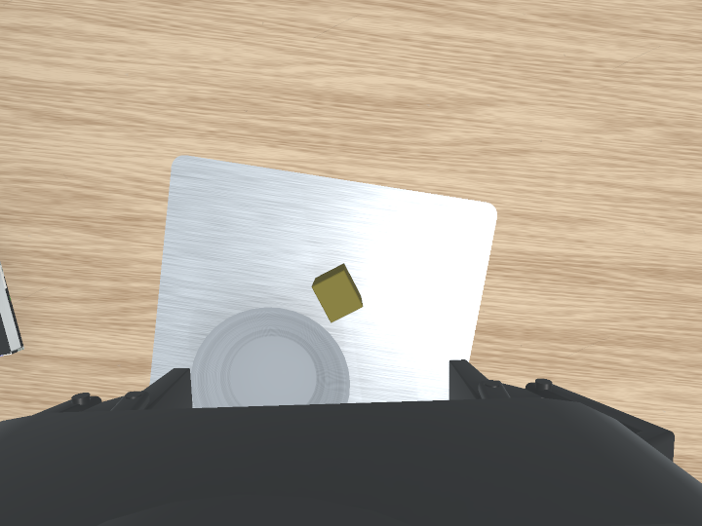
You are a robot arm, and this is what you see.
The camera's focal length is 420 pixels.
**Question:** Where along the depth axis is the surface at column 682, row 40, counting from the camera, in cm? Use a full sentence.
**Answer:** The picture puts the surface at column 682, row 40 at a depth of 38.4 centimetres.

**Question:** how far the surface at column 682, row 40 from the block at column 337, row 293
(in cm) Use a full sentence.
**Answer:** The straight-line distance between the surface at column 682, row 40 and the block at column 337, row 293 is 38.8 centimetres.

**Question:** How far is the plate at column 269, row 362 to the surface at column 11, row 182, in cm? Use a full sentence.
**Answer:** The direct distance between the plate at column 269, row 362 and the surface at column 11, row 182 works out to 29.2 centimetres.

**Question:** how far away is the surface at column 41, row 275 from the surface at column 684, row 355
(in cm) Use a full sentence.
**Answer:** The estimated distance from the surface at column 41, row 275 to the surface at column 684, row 355 is 63.4 centimetres.

**Question:** i need the depth for the plate at column 269, row 362
(in cm) Use a full sentence.
**Answer:** The camera is separated from the plate at column 269, row 362 by 41.2 centimetres.

**Question:** Determine whether the surface at column 684, row 355 or the block at column 337, row 293 is closer to the camera. Use a full sentence.
**Answer:** Of the surface at column 684, row 355 and the block at column 337, row 293, the shallower in depth is the block at column 337, row 293.

